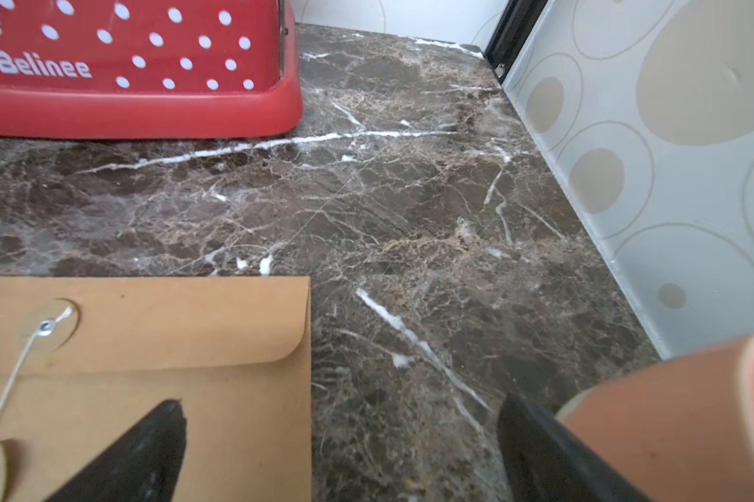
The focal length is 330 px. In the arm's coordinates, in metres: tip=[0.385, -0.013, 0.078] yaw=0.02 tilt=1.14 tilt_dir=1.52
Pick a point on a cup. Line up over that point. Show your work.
Cup: at (688, 418)
Going straight down, the gripper lands at: (323, 444)
Gap right in the picture ≈ 0.094 m
Gap up in the picture ≈ -0.001 m
Picture right, in the arm's axes = (cos(yaw), sin(yaw)) = (cos(0.02), sin(0.02)) = (1.000, 0.020)
Picture up, in the arm's axes = (-sin(yaw), cos(yaw)) = (-0.020, 1.000)
Move = gap right × picture right + gap up × picture up = 0.094 × (1.000, 0.020) + (-0.001) × (-0.020, 1.000) = (0.094, 0.001) m
New position = tip + move = (0.385, -0.013) + (0.094, 0.001) = (0.479, -0.012) m
Distance to move = √(0.094² + 0.001²) = 0.094 m
Lined up already (within 0.02 m)? 0.094 ≥ 0.02, so no
